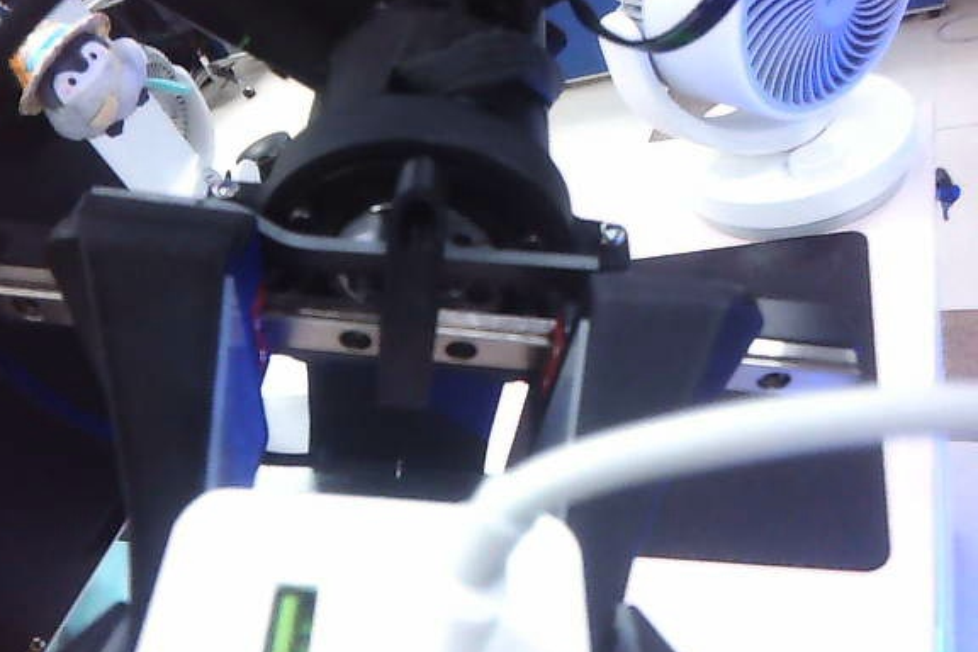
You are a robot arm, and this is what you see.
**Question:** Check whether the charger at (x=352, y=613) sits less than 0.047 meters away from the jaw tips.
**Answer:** yes

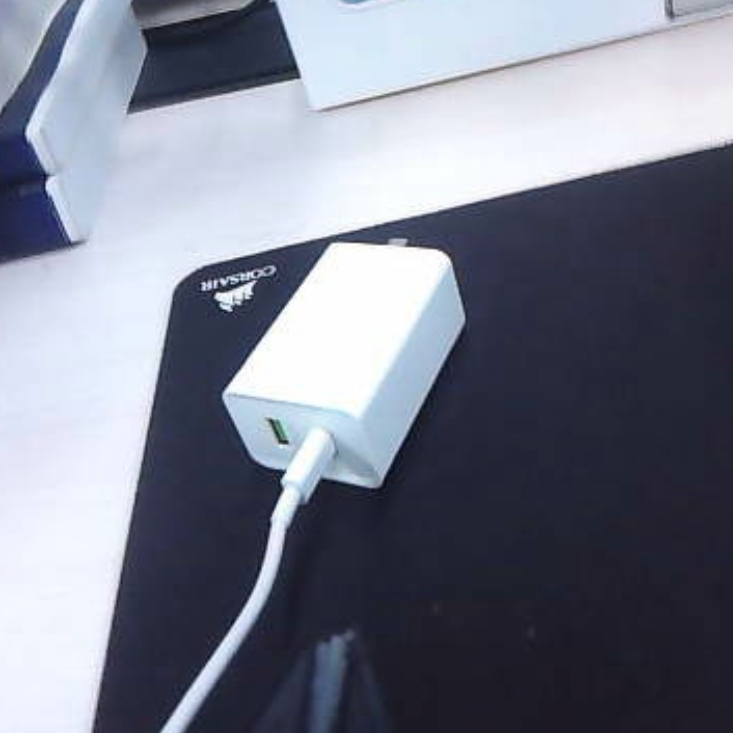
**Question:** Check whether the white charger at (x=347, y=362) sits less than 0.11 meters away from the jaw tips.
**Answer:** no

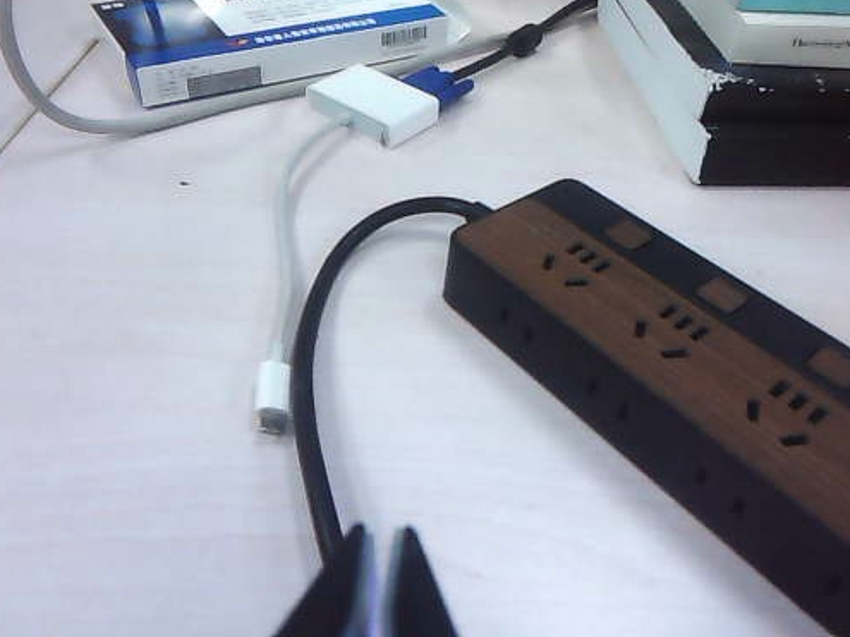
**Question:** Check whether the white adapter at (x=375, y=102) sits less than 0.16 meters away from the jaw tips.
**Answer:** no

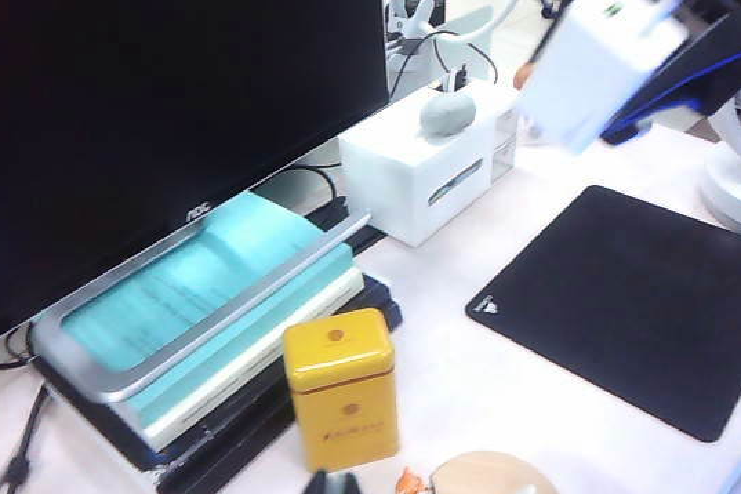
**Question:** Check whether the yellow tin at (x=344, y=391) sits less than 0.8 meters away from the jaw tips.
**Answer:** yes

